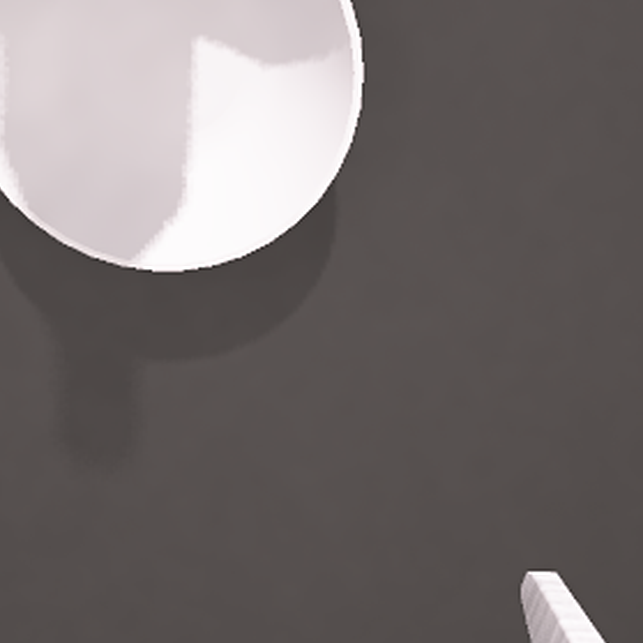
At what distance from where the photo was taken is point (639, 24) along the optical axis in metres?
0.335

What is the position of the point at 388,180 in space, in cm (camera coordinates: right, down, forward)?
(2.7, -5.9, 36.1)

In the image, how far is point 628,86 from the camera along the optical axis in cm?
34.8

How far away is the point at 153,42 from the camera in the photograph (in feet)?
1.038

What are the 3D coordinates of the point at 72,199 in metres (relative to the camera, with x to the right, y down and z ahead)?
(-0.100, -0.049, 0.324)

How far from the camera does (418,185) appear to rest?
36.4cm

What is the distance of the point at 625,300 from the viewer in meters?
0.405

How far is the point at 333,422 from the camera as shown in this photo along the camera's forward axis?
434 mm

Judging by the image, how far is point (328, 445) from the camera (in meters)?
0.443

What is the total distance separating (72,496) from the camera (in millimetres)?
452

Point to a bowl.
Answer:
[157,63]
